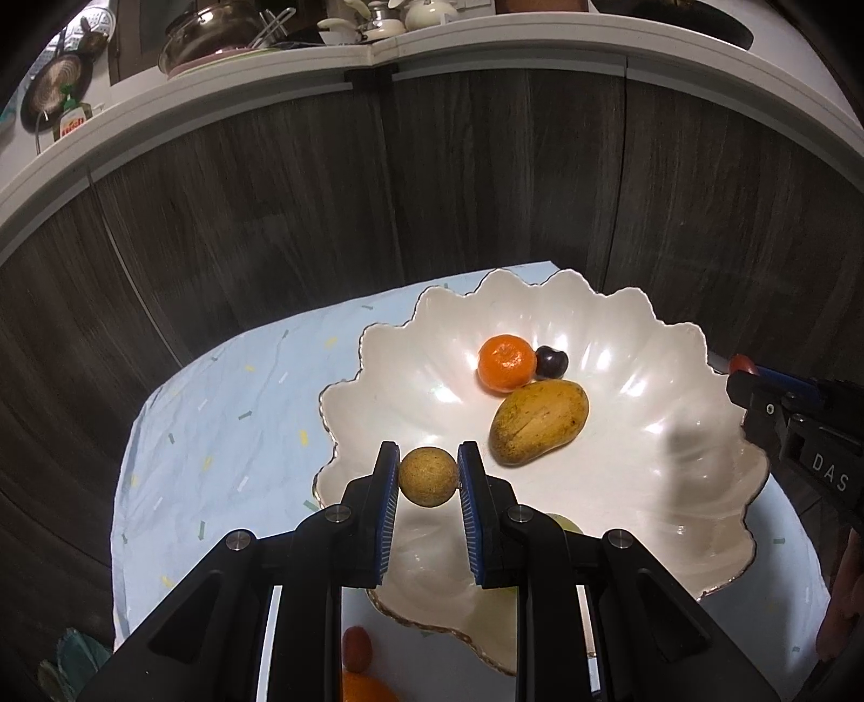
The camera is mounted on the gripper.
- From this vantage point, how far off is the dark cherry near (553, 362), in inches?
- 9.7 inches
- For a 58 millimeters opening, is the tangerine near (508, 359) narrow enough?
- yes
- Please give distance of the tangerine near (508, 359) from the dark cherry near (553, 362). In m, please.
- 0.041 meters
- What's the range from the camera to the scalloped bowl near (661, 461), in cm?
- 18.9 centimeters
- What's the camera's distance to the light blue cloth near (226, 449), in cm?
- 24.2 centimeters
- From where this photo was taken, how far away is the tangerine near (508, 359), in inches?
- 9.3 inches
